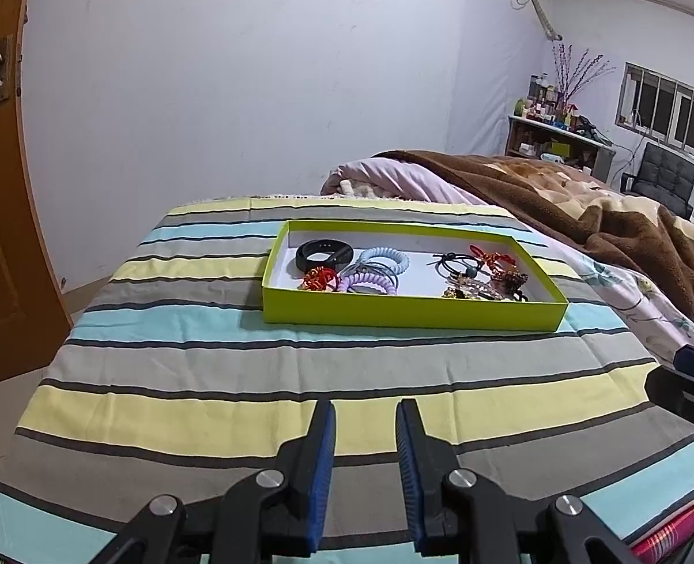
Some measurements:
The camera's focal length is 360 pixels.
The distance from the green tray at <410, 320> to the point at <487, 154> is 2.308 m.
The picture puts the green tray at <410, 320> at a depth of 0.287 m.
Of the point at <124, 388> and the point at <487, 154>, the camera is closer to the point at <124, 388>.
